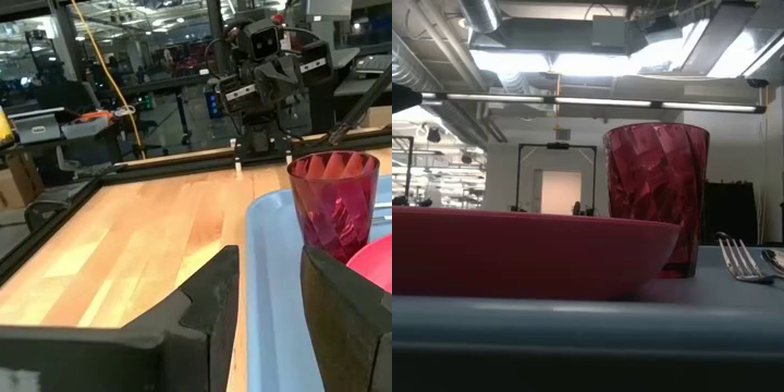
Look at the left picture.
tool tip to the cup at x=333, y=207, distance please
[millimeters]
251
